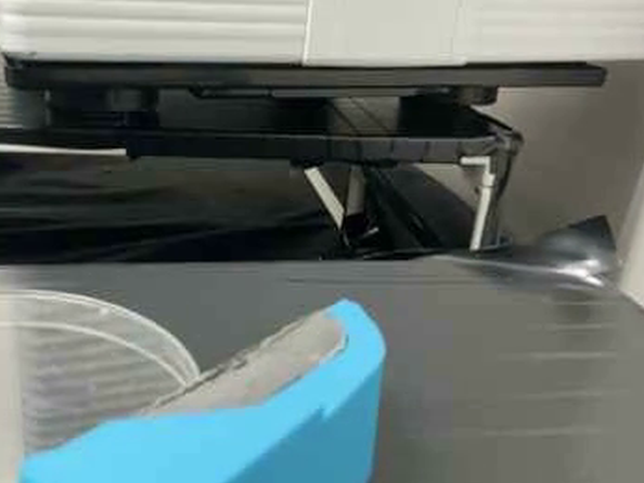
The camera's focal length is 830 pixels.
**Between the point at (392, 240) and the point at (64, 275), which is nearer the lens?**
the point at (64, 275)

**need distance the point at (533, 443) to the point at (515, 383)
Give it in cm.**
2.3 cm

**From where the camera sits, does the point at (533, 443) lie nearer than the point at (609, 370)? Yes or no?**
yes

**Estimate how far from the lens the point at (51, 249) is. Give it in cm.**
67.9 cm

